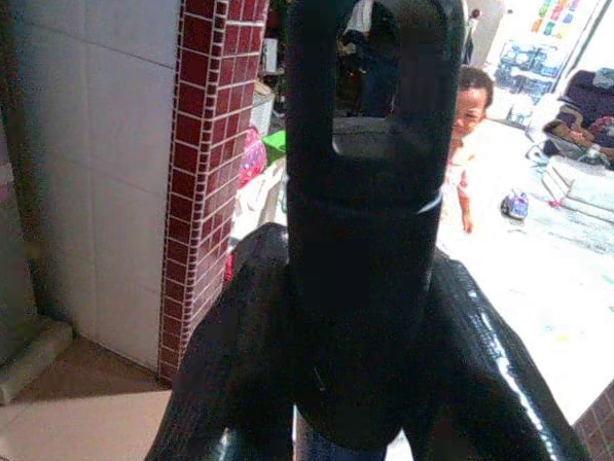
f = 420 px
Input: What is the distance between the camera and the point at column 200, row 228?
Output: Seen from the camera, the point at column 200, row 228 lies at a depth of 0.796 m.
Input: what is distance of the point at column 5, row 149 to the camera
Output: The point at column 5, row 149 has a depth from the camera of 0.729 m.
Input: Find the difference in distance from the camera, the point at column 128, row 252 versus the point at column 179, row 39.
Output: From the camera, the point at column 128, row 252 is more distant than the point at column 179, row 39 by 0.259 m.
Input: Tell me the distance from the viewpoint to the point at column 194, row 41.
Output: The distance from the camera to the point at column 194, row 41 is 0.630 m.
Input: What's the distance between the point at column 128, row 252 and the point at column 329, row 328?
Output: The actual distance between the point at column 128, row 252 and the point at column 329, row 328 is close to 0.919 m.
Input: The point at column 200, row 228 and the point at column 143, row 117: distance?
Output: Going straight from the point at column 200, row 228 to the point at column 143, row 117 covers 0.224 m.
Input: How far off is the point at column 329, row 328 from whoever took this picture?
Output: The point at column 329, row 328 is at a depth of 0.066 m.
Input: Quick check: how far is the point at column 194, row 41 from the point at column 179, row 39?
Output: The Euclidean distance from the point at column 194, row 41 to the point at column 179, row 39 measures 0.029 m.
